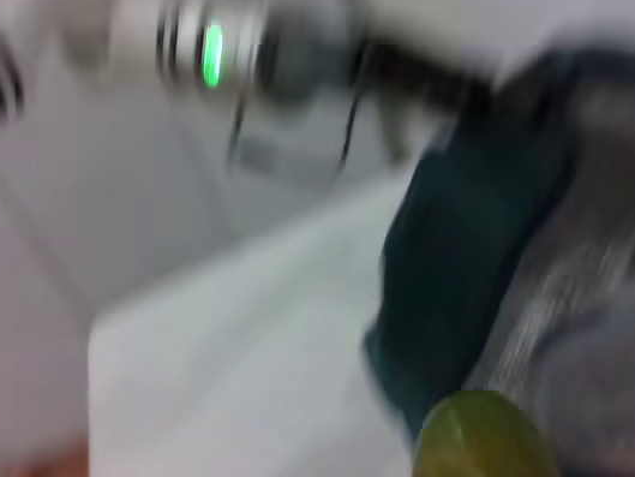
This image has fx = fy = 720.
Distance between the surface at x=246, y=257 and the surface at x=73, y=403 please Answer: 1.020 m
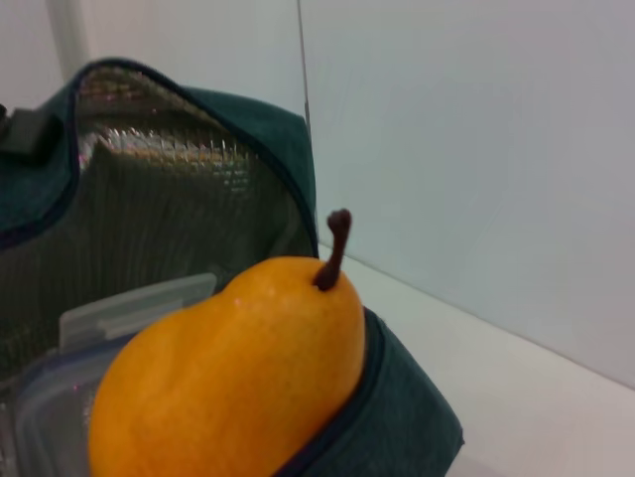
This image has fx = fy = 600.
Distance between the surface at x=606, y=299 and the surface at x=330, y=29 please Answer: 0.297 m
